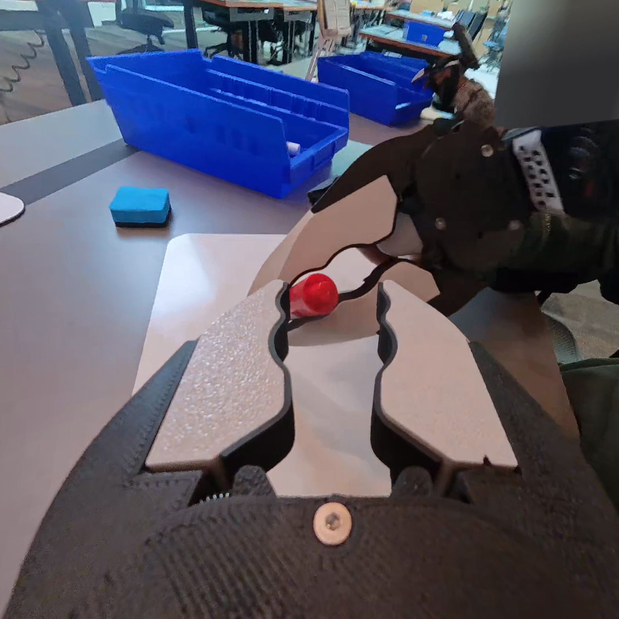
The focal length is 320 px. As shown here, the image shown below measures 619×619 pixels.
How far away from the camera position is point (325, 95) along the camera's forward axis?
1.665 feet

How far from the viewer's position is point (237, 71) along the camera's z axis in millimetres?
546

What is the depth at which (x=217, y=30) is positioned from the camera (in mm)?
3979

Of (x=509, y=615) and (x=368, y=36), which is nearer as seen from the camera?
(x=509, y=615)

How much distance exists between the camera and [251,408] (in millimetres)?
75

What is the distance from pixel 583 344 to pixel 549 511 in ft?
5.706

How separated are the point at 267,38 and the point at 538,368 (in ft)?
15.175

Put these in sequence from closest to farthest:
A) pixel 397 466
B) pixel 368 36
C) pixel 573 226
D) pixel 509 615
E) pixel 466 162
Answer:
pixel 509 615 < pixel 397 466 < pixel 466 162 < pixel 573 226 < pixel 368 36

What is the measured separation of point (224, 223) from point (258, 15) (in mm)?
3794

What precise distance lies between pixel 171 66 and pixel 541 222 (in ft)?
1.893

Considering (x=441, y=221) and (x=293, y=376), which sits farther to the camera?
(x=293, y=376)

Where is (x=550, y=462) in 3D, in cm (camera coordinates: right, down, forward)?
(4.8, 3.0, 5.9)

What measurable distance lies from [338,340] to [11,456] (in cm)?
19.7

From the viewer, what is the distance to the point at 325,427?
0.723 ft

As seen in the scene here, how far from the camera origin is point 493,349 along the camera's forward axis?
0.937 feet

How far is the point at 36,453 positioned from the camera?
19.8 cm

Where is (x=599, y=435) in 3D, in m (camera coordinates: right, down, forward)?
(0.218, 0.095, 0.222)

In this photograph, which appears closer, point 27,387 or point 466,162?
point 466,162

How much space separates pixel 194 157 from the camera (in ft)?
1.485

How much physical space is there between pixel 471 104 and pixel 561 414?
96.0cm

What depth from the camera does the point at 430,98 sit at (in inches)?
34.94

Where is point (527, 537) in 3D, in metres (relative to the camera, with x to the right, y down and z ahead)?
(0.036, 0.037, 0.049)

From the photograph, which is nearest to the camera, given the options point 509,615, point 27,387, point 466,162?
point 509,615
